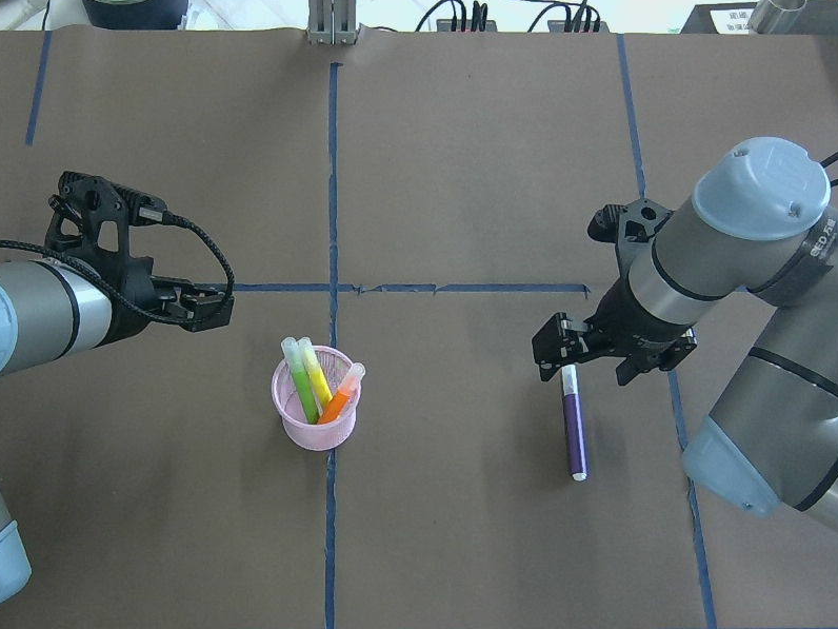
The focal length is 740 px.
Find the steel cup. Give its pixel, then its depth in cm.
(772, 15), 107.4 cm
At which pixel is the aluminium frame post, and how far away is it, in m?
(332, 20), 0.994 m
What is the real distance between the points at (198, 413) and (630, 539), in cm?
49.6
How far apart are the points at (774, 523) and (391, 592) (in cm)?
42.4
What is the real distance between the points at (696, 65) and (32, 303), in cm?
95.6
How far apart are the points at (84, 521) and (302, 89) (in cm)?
62.8
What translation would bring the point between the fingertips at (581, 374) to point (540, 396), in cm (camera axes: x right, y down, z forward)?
-2.8, 2.6, 6.2
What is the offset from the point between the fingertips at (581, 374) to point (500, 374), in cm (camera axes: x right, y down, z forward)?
-7.3, 0.0, 6.7
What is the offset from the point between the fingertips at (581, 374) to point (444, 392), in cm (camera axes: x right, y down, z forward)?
-13.9, 2.1, 6.4
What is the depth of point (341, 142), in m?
0.975
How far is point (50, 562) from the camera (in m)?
0.781
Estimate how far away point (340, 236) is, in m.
0.924
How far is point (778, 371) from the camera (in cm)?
53.2
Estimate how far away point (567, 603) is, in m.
0.769
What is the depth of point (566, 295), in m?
0.896
